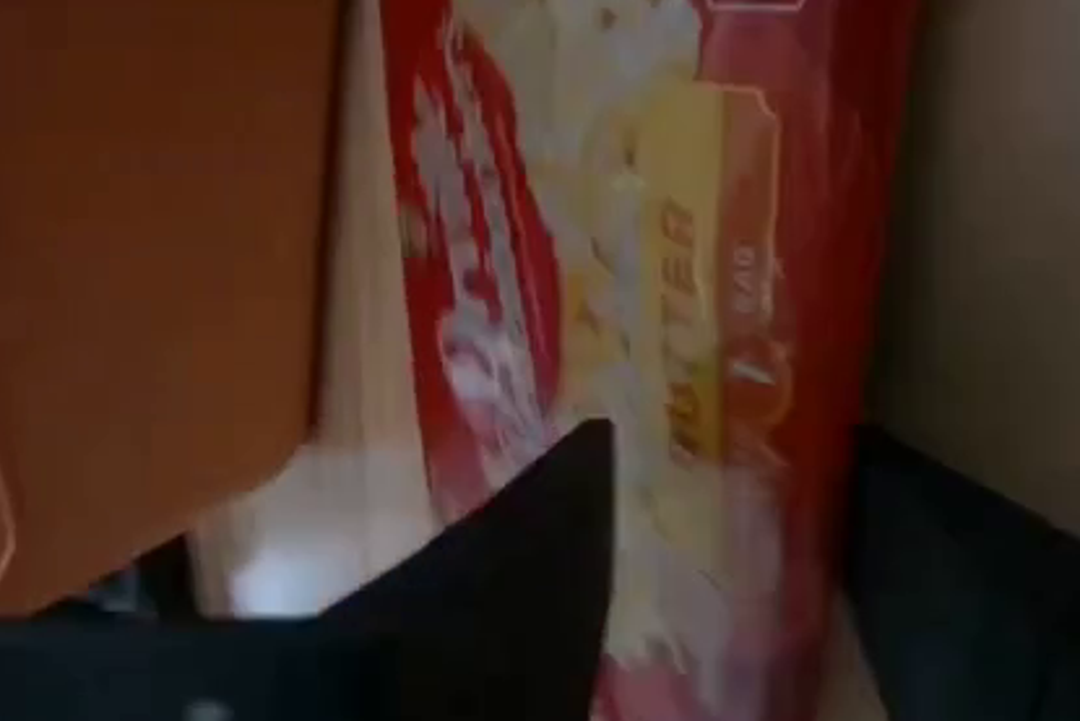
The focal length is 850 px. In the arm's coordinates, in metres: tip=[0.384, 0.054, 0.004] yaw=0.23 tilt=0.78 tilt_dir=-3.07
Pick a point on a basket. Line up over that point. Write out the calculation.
Basket: at (105, 232)
Spot straight below the gripper: (735, 465)
Offset right in the picture ≈ -0.120 m
Offset up in the picture ≈ 0.023 m
Picture right, in the arm's axes = (cos(yaw), sin(yaw)) = (cos(0.23), sin(0.23)) = (0.974, 0.228)
Picture up, in the arm's axes = (-sin(yaw), cos(yaw)) = (-0.228, 0.974)
Move = offset right * picture right + offset up * picture up = -0.120 * (0.974, 0.228) + 0.023 * (-0.228, 0.974) = (-0.122, -0.005) m
New position = tip + move = (0.384, 0.054) + (-0.122, -0.005) = (0.262, 0.049) m
Length of the move = sqrt((-0.122)^2 + (-0.005)^2) = 0.122 m
Lined up before the move (within 0.02 m)? 0.122 >= 0.02, so no
